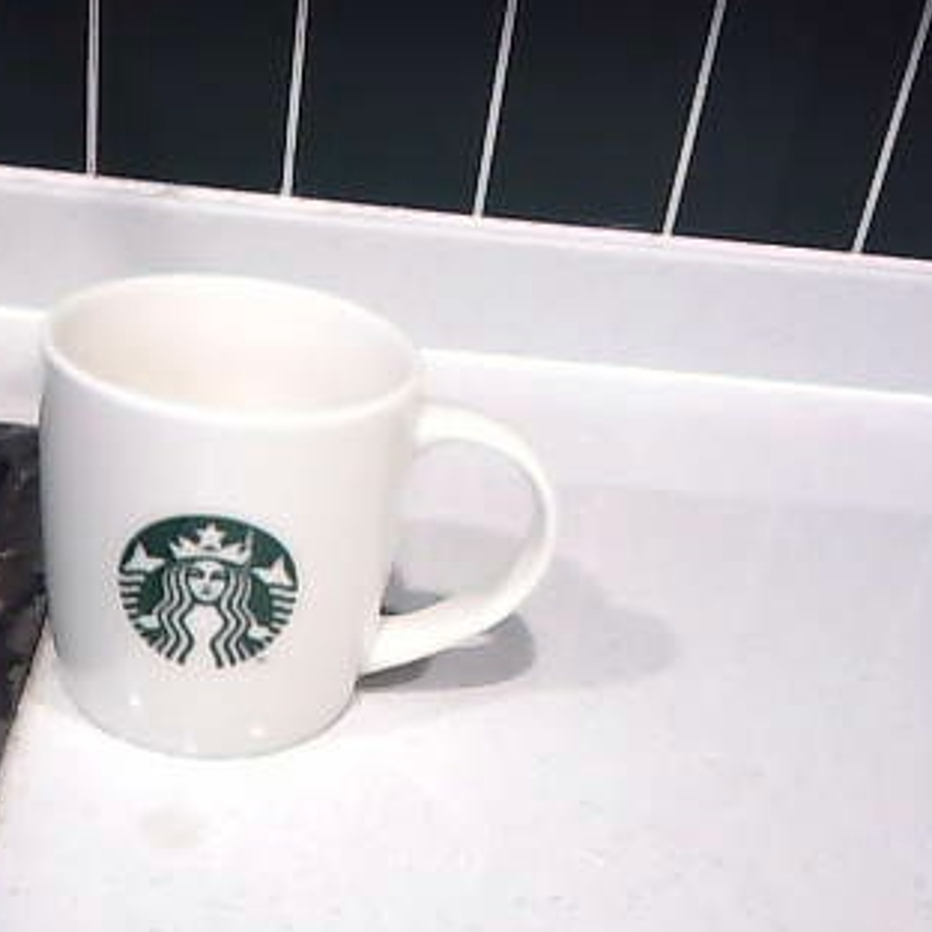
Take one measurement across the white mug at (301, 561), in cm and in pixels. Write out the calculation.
Actual size ≈ 11.3 cm
Edges: (288, 286), (310, 736)
Size in pixels = √((310 - 288)² + (736 - 286)²) = 451 px
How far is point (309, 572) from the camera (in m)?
0.296
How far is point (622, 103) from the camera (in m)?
0.528
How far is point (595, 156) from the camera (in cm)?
53.8
